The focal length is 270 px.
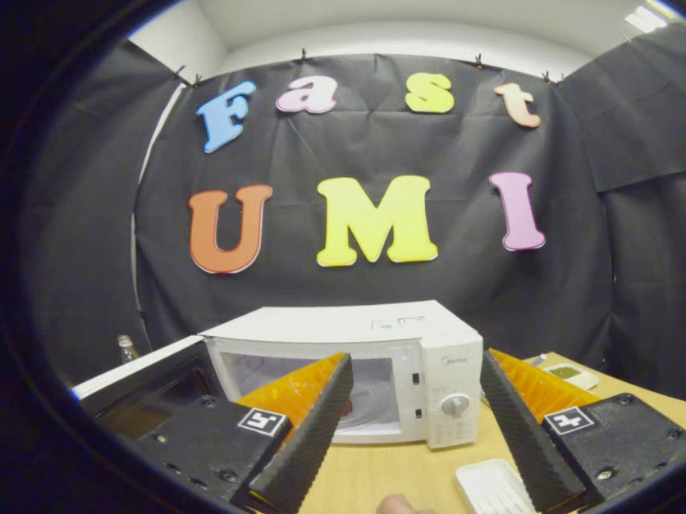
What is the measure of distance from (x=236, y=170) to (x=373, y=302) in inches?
25.69

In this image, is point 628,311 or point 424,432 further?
point 628,311

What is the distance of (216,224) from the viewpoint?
76.0 centimetres

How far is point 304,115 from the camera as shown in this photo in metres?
0.814

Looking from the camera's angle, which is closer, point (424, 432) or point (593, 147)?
point (424, 432)

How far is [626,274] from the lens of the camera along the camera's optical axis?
1.753 ft

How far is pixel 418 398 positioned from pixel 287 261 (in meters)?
0.569

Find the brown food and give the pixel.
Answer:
(349, 404)

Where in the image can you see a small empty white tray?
(491, 488)

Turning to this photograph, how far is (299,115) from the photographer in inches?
32.01

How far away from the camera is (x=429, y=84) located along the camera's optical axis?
79.0cm

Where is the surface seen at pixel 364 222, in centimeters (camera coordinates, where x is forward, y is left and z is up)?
(77.6, -6.3, 11.6)

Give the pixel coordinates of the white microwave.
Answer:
(371, 336)

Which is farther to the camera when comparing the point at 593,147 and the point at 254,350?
the point at 593,147

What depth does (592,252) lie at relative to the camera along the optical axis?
2.105 feet

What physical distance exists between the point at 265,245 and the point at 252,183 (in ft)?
0.769

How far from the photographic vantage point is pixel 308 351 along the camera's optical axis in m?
0.347

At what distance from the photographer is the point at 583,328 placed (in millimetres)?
632

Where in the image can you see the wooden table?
(387, 476)

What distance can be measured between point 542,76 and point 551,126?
49.0cm

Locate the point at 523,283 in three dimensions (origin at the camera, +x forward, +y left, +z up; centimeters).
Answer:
(69.5, -57.0, -10.1)
